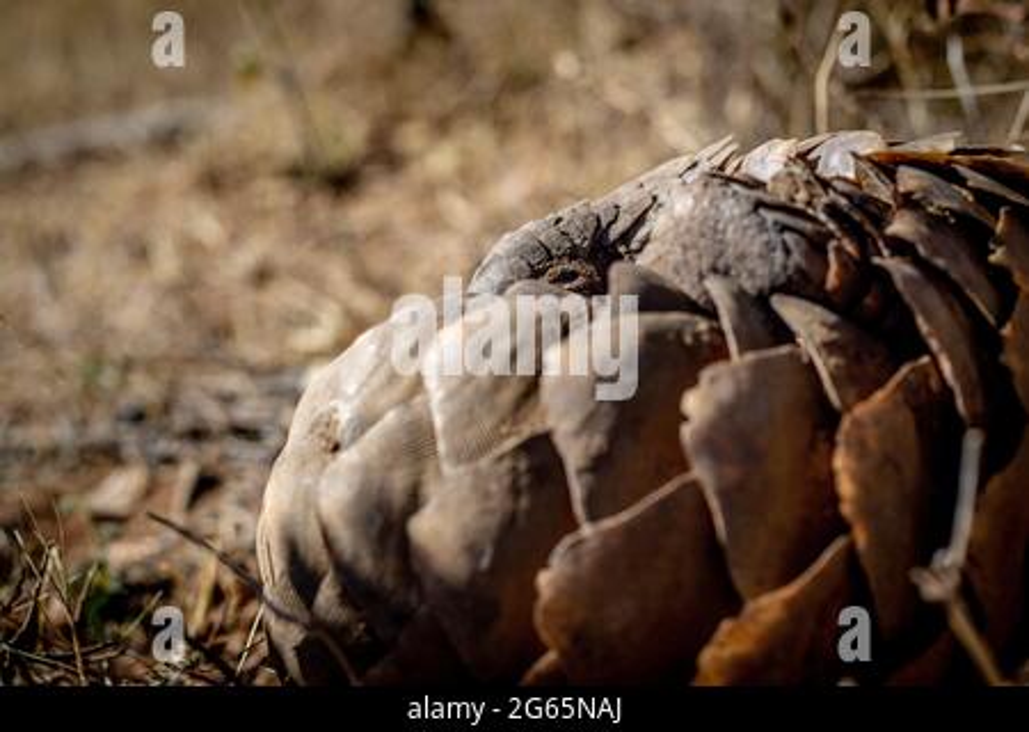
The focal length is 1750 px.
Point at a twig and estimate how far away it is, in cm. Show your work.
Pixel: (954, 563)
Edge pixels: (966, 433), (991, 685)
Apparent span = √((991 - 966)² + (685 - 433)²) = 253 px
Actual span ≈ 4.5 cm
Depth = focal length × actual span / apparent span = 1750 × 4.5 / 253 = 31.1 cm
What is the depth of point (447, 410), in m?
0.337
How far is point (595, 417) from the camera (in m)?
0.326
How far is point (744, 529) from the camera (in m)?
0.317
